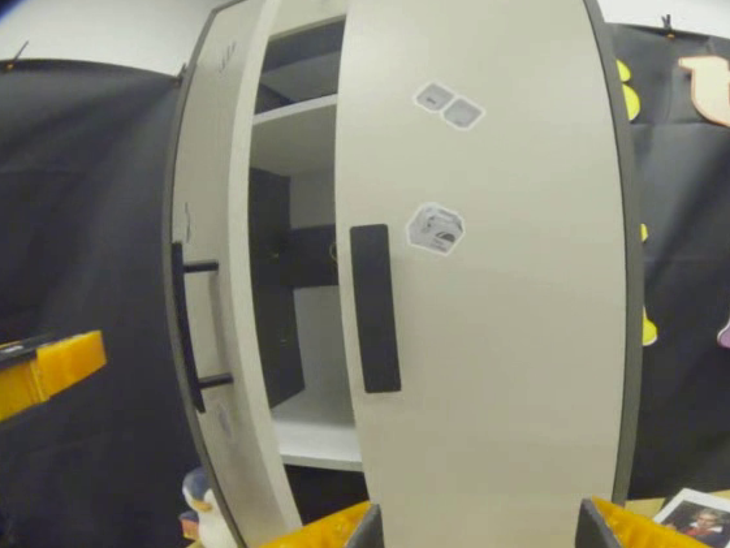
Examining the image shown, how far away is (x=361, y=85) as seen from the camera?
35.8cm

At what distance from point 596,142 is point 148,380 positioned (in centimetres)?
111.1

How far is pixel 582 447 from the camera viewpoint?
12.50 inches

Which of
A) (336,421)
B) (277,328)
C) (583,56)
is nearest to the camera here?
(583,56)

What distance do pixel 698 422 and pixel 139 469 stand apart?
1.493 m

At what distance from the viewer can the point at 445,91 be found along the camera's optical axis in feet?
1.124

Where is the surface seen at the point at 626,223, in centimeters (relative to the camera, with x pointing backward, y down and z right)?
(-31.0, -6.0, 22.1)

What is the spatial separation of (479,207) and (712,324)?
30.11 inches

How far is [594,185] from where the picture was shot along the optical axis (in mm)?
316

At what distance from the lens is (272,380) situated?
2.046ft

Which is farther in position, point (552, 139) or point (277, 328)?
point (277, 328)

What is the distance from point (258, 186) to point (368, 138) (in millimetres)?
329

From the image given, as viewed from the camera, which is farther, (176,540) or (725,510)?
(176,540)

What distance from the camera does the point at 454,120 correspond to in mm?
341

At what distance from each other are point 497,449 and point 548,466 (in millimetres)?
57

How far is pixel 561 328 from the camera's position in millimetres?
323

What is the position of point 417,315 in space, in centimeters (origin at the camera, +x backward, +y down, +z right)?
(-34.8, 4.0, 4.4)

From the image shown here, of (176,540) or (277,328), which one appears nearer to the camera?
(277,328)

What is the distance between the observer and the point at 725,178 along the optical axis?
66.1 centimetres

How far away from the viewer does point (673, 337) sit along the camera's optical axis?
2.366 feet

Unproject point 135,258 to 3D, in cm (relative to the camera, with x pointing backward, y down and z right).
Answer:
(-97.8, -7.5, -60.8)

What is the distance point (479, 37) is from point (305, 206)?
16.78 inches

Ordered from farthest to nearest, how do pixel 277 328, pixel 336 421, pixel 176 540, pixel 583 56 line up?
pixel 176 540
pixel 277 328
pixel 336 421
pixel 583 56
